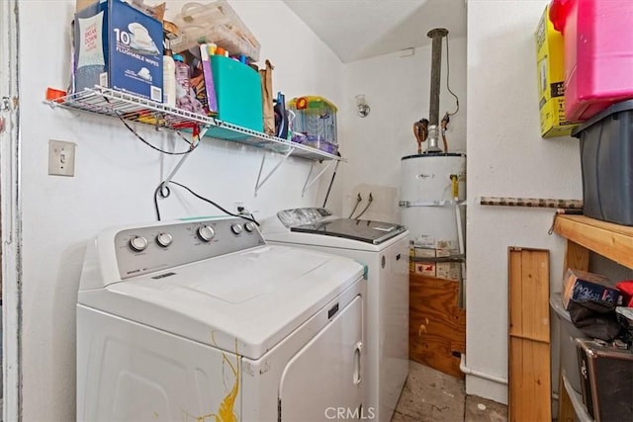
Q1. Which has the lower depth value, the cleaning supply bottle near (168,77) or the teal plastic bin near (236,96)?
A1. the cleaning supply bottle

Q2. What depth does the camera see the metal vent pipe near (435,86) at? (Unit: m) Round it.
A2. 2.4 meters

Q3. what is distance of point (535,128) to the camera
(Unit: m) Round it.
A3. 1.6 meters

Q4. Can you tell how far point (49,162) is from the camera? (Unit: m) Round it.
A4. 1.1 meters

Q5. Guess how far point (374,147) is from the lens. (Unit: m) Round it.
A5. 2.8 meters

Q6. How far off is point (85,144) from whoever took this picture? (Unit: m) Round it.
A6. 1.2 meters

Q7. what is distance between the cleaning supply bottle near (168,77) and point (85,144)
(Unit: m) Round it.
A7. 0.3 meters

